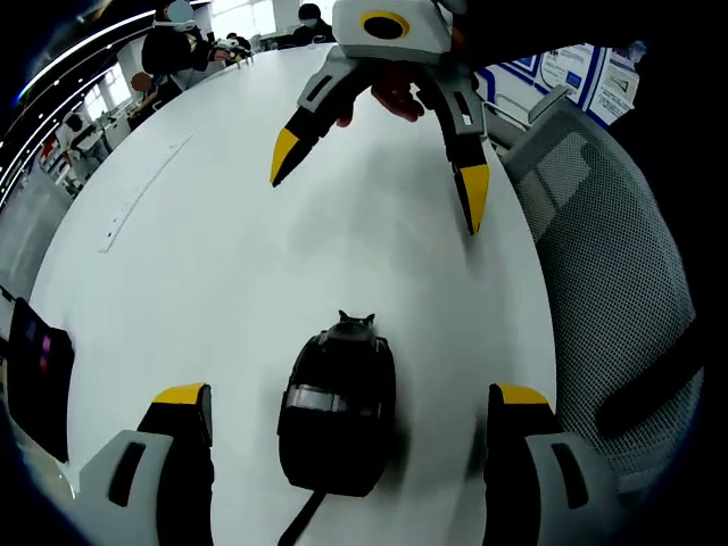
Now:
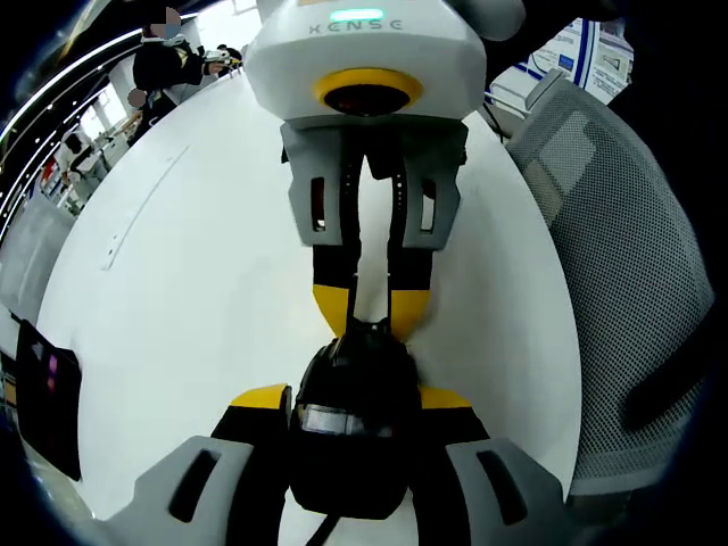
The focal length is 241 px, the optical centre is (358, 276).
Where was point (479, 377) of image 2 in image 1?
[459, 374]
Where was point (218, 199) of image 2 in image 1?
[220, 188]
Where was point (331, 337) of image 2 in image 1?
[321, 327]
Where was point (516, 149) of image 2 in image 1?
[514, 160]
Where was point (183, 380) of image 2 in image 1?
[175, 362]
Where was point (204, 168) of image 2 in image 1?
[206, 157]
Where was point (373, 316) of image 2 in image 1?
[361, 314]
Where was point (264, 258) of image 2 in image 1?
[261, 249]
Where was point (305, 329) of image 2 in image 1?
[296, 318]
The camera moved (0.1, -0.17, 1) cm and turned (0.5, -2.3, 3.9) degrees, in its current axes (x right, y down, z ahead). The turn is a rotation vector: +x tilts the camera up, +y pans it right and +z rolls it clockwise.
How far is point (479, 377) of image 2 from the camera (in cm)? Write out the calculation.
In image 1: (459, 374)
Lens distortion: too large to triangulate
Depth ~ 14.4 cm
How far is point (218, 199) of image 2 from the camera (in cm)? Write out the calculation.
In image 1: (220, 188)
Lens distortion: too large to triangulate
Depth ~ 25.2 cm
